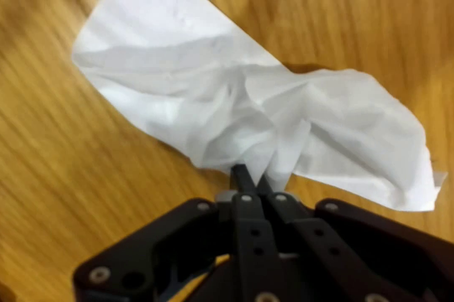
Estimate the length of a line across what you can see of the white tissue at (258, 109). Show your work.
Actual size ≈ 20.4 cm
Edge pixels: (82, 28), (437, 192)
Size in pixels = sqrt((437 - 82)^2 + (192 - 28)^2) = 391 px
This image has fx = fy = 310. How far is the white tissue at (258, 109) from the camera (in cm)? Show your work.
Depth = focal length * actual size / size in pixels = 310 * 20.4 / 391 = 16.2 cm
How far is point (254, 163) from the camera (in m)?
0.160
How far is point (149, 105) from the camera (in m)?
0.156
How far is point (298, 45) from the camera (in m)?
0.146
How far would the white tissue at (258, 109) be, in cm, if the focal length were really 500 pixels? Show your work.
Depth = focal length * actual size / size in pixels = 500 * 20.4 / 391 = 26.1 cm
